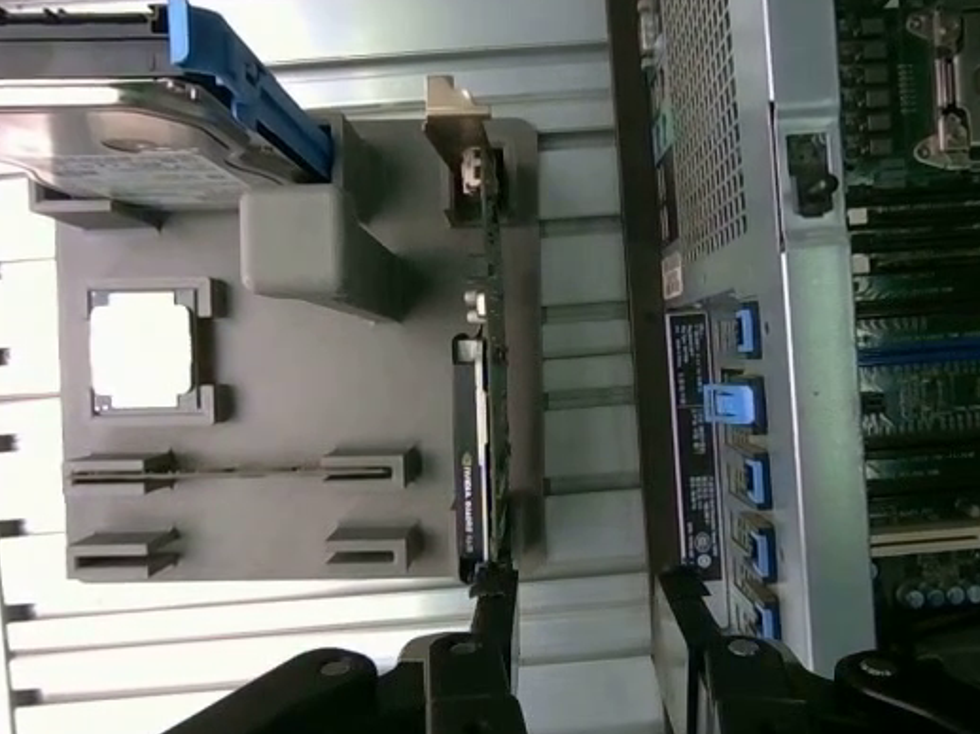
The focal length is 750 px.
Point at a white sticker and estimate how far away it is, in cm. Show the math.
Position in the image: (173, 178)
Endpoints: (55, 178), (241, 178)
Size in the image = 241 − 55 = 186 px
Real size ≈ 6.5 cm
Depth = focal length × real size ÷ size in the image = 750 × 6.5 ÷ 186 = 26.2 cm
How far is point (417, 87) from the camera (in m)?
0.34
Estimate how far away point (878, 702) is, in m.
0.10
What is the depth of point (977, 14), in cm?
32.1
